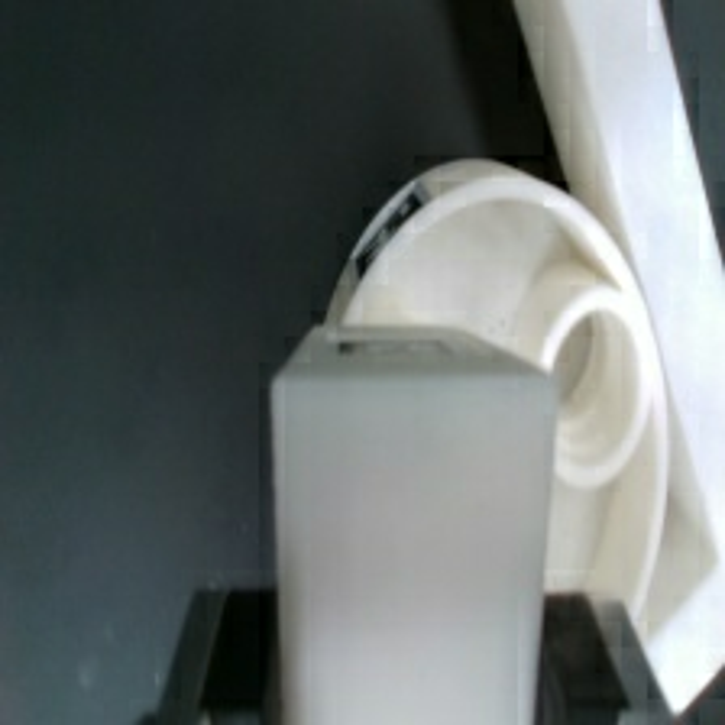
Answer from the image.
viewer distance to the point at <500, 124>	155mm
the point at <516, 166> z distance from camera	158mm
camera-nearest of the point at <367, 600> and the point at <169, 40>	the point at <367, 600>
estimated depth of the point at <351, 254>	157mm
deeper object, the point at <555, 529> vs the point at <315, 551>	the point at <555, 529>
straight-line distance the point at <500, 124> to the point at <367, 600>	110mm
